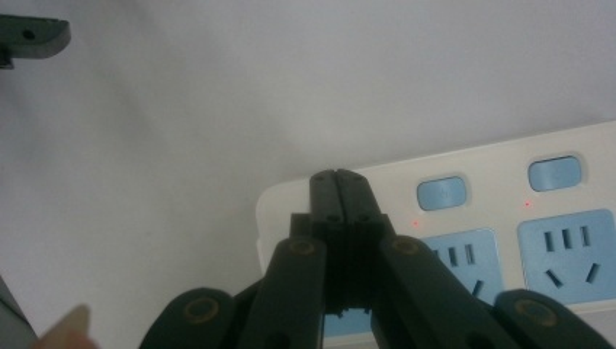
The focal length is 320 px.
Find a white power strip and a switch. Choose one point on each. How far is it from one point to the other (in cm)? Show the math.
White power strip: at (503, 204), depth ≈ 11.9 cm
Switch: at (442, 192), depth ≈ 12.1 cm
Offset in the image plane ≈ 2.3 cm
Depth offset = 12.1 − 11.9 = 0.2 cm
Total distance = √(offset in the image plane² + depth offset²) = √(2.3² + 0.2²) = 2.3 cm
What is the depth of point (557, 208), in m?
0.12
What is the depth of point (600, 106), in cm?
14.2
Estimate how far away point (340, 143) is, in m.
0.15
